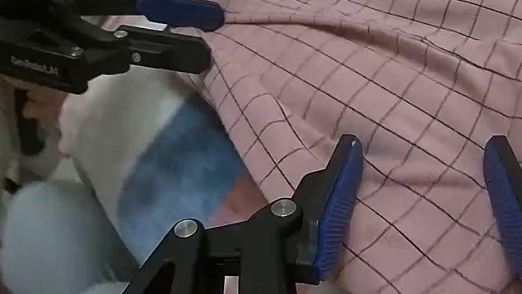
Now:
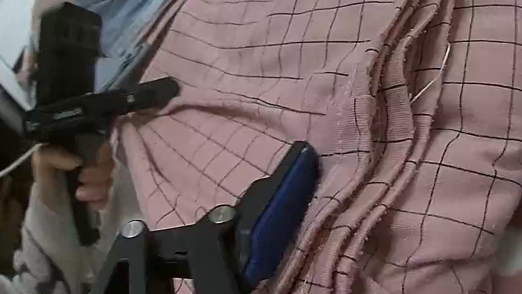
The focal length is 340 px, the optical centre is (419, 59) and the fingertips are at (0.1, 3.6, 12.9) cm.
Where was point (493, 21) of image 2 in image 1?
out of view
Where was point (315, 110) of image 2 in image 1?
[502, 72]
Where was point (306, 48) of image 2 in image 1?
[485, 13]
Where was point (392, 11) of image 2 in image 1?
out of view
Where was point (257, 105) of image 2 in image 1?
[426, 45]
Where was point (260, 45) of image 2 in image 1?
out of view
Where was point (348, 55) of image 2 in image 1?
out of view
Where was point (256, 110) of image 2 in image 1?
[423, 50]
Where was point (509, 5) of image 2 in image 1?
out of view
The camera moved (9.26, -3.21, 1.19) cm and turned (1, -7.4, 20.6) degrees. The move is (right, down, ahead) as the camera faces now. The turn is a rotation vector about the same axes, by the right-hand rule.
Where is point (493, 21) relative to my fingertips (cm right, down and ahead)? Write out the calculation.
In image 1: out of view, so can't triangulate
Estimated depth: about 11.7 cm
Right of the camera = (x - centre x) * depth / focal length = (493 - 419) * 11.7 / 340 = 2.5 cm
Down from the camera = (y - centre y) * depth / focal length = (21 - 59) * 11.7 / 340 = -1.3 cm
From the fingertips = (right, down, depth) - fingertips = (2.5, -1.3, 11.7) - (0.1, 3.6, 12.9) = (2.4, -4.9, -1.2) cm
Would the fingertips close on that exact spot? no
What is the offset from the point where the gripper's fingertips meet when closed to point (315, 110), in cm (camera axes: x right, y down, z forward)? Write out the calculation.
In image 1: (502, 72)
Lens distortion: small
Corrected for the turn = (502, 72) rotated by (-1, 7.4, -20.6) degrees = (550, 39)
Shift in x = 550 - 315 = 235 px
Pixels from centre = 550 - 419 = 131 px
Depth = (focal length * move right - pixels from centre * move ahead) / shift = (340 * 9.26 - 131 * 1.19) / 235 = (3148.4 - 155.89) / 235 = 2992.51 / 235 = 12.7 cm
Right of the camera = (x - centre x) * depth / focal length = (315 - 419) * 12.7 / 340 = -3.9 cm
Down from the camera = (y - centre y) * depth / focal length = (110 - 59) * 12.7 / 340 = 1.9 cm
From the fingertips = (right, down, depth) - fingertips = (-3.9, 1.9, 12.7) - (0.1, 3.6, 12.9) = (-4.0, -1.7, -0.2) cm
Would the fingertips close on that exact spot? maybe
